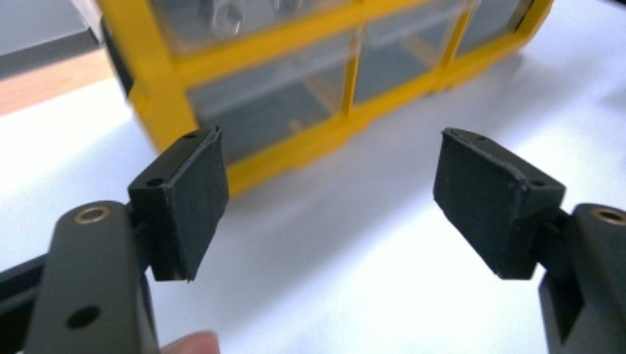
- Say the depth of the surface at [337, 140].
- approximately 27.1cm
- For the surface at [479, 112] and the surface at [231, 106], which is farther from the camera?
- the surface at [479, 112]
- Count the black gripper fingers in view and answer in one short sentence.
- There are two black gripper fingers.
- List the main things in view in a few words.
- Black gripper fingers, yellow-framed clear-paneled object, white surface
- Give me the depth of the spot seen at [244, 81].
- approximately 18.0cm
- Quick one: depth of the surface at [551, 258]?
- approximately 7.6cm
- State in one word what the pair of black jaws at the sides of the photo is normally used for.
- Gripping
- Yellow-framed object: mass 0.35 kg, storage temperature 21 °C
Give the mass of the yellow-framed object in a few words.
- 0.35 kg
